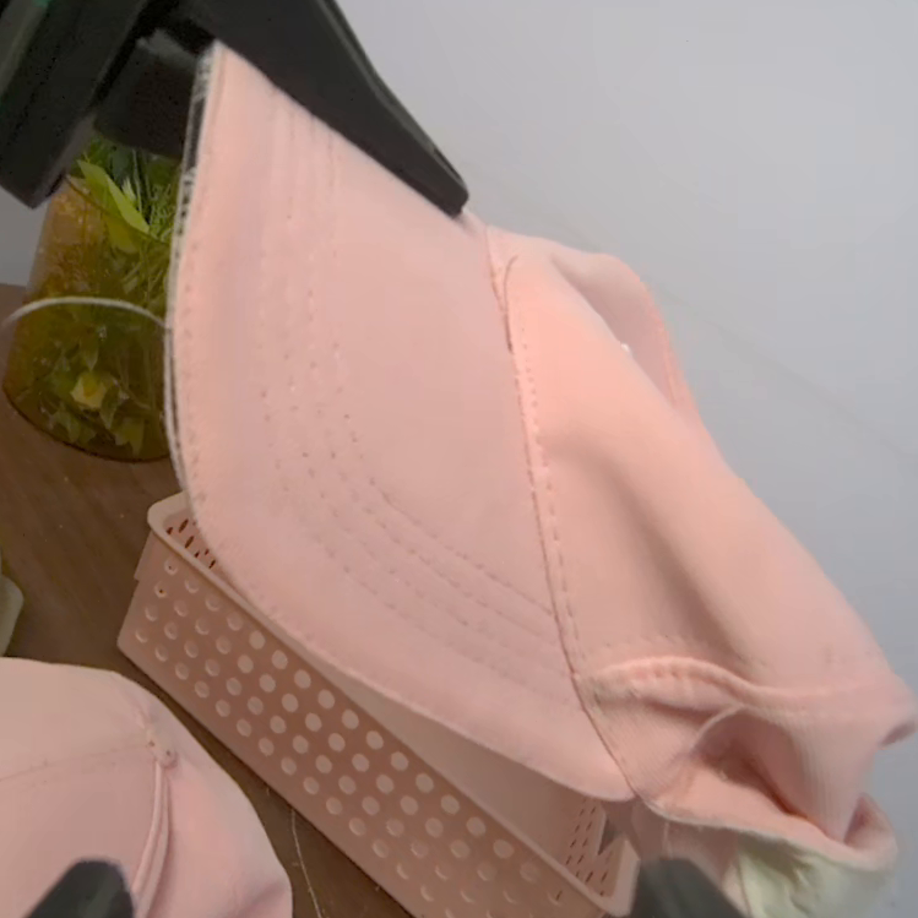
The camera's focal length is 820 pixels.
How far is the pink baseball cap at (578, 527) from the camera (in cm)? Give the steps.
True span ~ 16.3 cm
Edge pixels: (173, 284), (911, 728)
Span in pixels = sqrt((911 - 173)**2 + (728 - 284)**2) = 861 px
Distance = focal length * true span / span in pixels = 820 * 16.3 / 861 = 15.5 cm
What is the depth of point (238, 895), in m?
0.290
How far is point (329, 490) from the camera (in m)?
0.148
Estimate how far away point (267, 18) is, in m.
0.162
